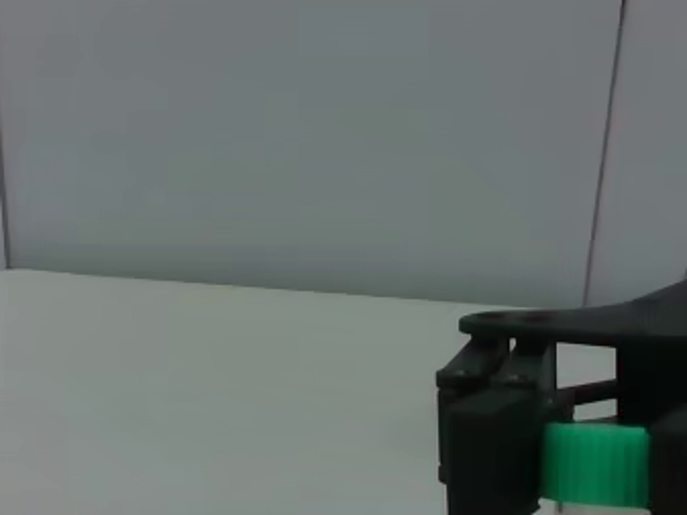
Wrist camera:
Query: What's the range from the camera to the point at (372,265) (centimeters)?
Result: 79.5 cm
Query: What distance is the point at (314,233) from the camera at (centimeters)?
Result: 79.0 cm
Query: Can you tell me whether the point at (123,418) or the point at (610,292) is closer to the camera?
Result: The point at (123,418)
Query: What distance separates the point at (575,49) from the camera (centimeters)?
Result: 73.7 cm
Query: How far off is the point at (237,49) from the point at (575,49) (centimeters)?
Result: 19.7 cm
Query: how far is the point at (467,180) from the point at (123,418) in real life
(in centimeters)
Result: 27.4 cm
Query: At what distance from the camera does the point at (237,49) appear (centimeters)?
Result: 74.9 cm
